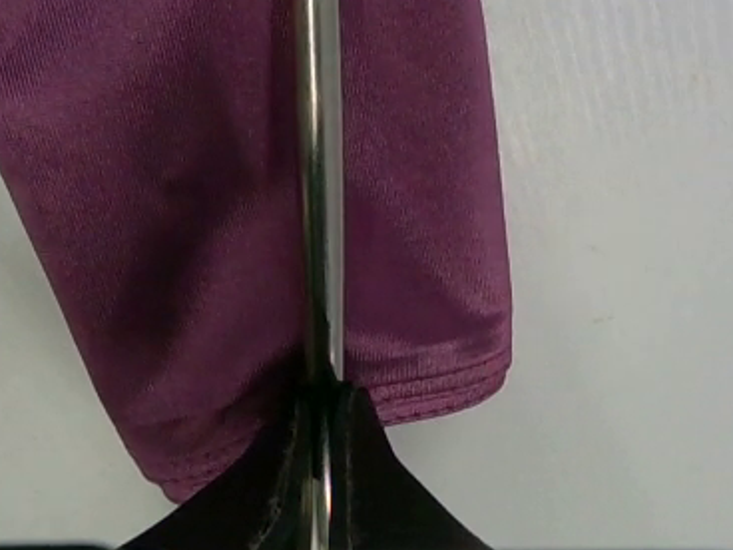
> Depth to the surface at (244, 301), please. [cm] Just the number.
14.6
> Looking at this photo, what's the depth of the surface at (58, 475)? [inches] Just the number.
7.3
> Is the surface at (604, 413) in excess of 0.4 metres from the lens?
No.
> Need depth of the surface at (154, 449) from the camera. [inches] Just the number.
6.2
